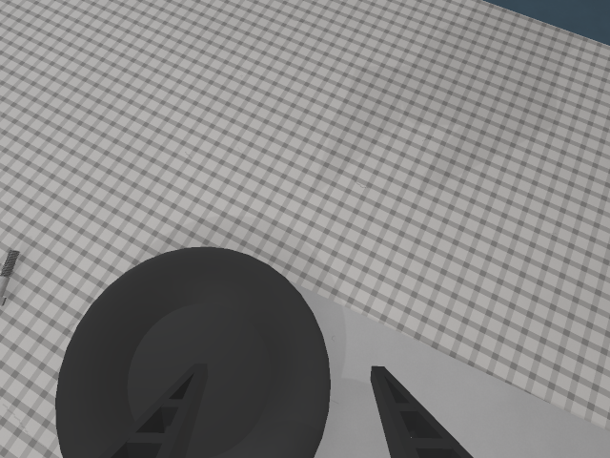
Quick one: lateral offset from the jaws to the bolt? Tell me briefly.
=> About 17.7 centimetres left.
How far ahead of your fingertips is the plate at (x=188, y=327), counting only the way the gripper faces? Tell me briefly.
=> About 6.7 centimetres.
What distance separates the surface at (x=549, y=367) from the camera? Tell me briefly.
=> Looks like 20.2 centimetres.
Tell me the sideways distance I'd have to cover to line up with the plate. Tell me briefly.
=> From here, 6.0 centimetres left.
